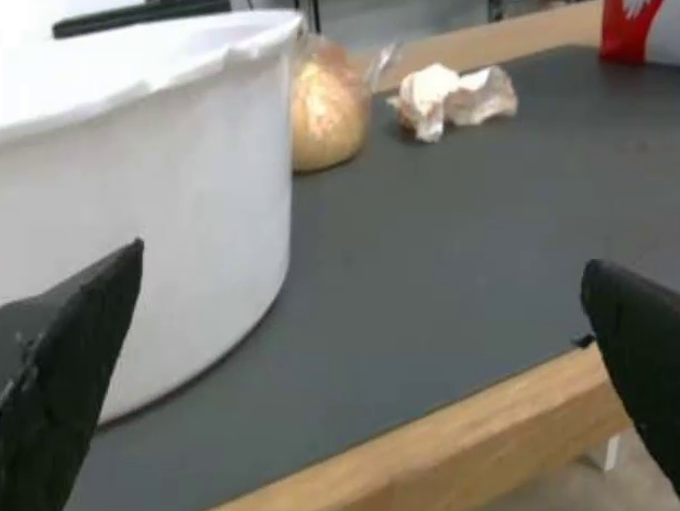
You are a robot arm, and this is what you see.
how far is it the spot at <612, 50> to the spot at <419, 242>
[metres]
approximately 0.393 metres
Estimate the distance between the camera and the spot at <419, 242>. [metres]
approximately 0.276 metres
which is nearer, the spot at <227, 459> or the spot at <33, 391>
the spot at <33, 391>
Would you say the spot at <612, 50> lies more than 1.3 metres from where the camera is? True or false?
false
